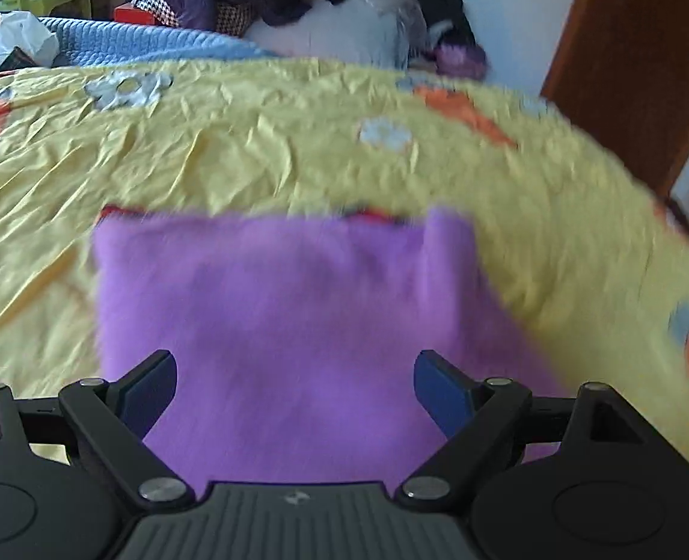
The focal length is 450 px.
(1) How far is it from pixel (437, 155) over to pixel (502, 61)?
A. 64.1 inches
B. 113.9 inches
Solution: A
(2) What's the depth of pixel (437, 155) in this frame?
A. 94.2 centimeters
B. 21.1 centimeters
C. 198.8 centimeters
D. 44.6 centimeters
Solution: D
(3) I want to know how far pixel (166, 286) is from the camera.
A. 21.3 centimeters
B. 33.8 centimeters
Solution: A
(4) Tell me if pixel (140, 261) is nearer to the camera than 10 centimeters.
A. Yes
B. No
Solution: B
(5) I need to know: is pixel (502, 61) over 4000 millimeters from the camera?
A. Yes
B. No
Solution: B
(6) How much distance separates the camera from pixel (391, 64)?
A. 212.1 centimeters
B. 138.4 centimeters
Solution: B
